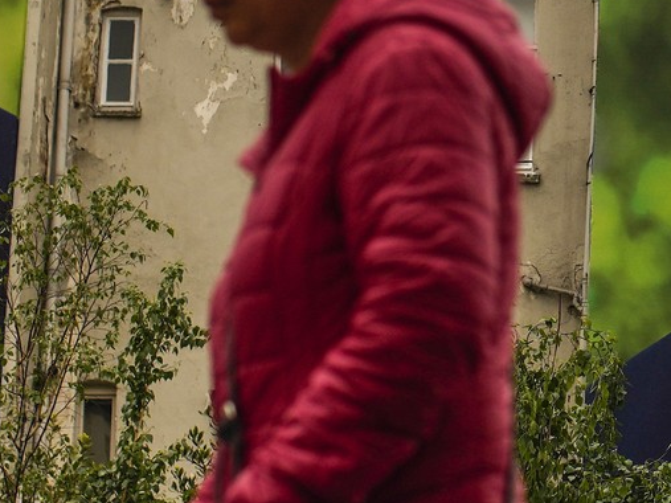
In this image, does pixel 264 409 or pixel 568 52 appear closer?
pixel 264 409

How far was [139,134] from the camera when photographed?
3441 cm

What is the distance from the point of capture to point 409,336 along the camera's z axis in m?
3.56

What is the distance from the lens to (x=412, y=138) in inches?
143

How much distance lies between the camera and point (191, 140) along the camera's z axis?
34280mm

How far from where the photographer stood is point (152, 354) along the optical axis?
26090mm

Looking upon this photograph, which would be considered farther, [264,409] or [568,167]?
[568,167]

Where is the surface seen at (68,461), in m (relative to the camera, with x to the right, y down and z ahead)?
(-2.47, 1.94, 26.13)

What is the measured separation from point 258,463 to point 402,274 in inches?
12.3

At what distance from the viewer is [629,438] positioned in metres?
32.0

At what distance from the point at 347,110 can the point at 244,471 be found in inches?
19.5

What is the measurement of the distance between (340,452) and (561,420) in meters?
21.9

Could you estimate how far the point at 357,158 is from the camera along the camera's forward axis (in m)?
3.68

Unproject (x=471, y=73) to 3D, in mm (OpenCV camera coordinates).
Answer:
(180, -235, 3709)

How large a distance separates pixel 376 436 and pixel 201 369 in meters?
30.8

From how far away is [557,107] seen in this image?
3363 centimetres

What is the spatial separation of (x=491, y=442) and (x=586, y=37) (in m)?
30.6

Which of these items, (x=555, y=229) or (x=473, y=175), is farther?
(x=555, y=229)

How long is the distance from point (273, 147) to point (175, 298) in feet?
75.5

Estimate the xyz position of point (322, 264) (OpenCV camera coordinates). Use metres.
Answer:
(-0.02, 0.02, 3.78)

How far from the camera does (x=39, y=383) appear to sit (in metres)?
26.9
